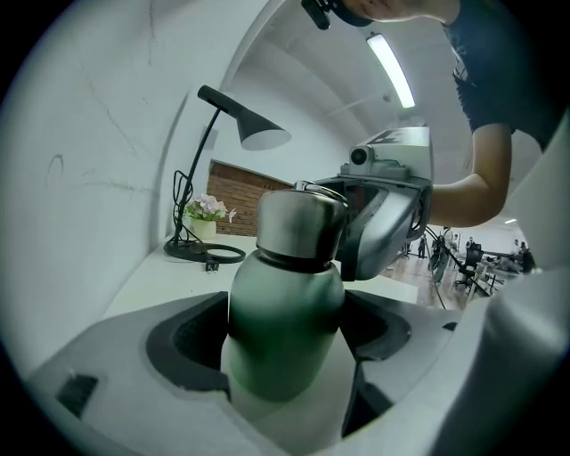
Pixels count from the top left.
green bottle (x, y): (285, 312)
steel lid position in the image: (299, 224)
